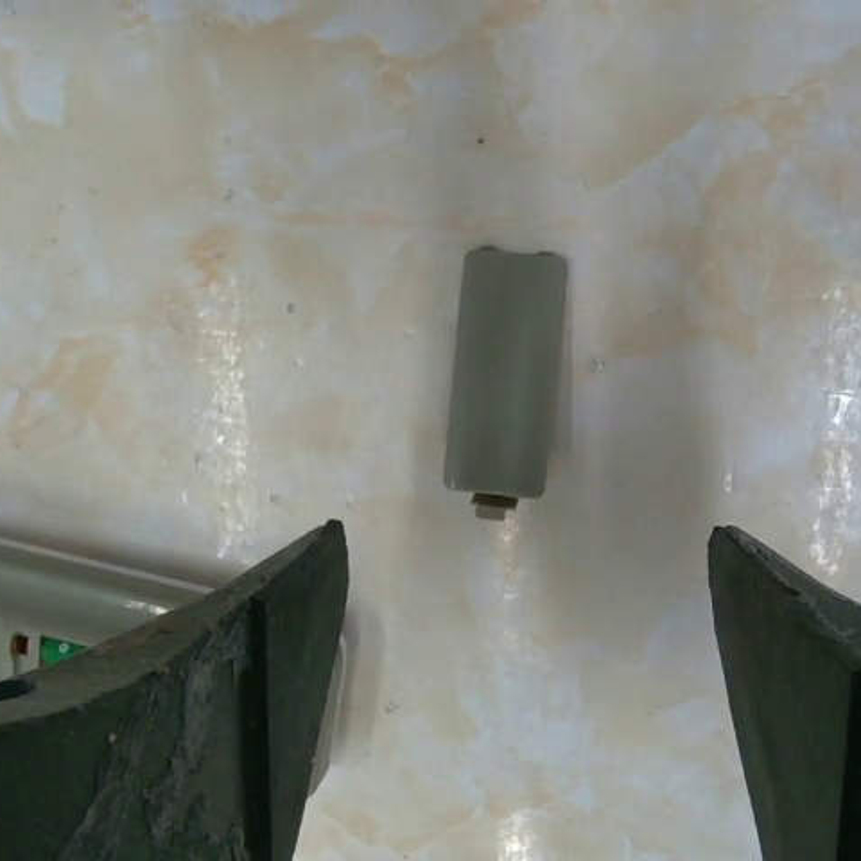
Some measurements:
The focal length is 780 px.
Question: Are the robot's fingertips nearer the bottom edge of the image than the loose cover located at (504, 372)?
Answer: Yes.

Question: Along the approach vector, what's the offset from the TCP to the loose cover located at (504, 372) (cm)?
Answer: ~4.5 cm.

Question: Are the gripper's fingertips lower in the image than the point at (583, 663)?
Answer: No.

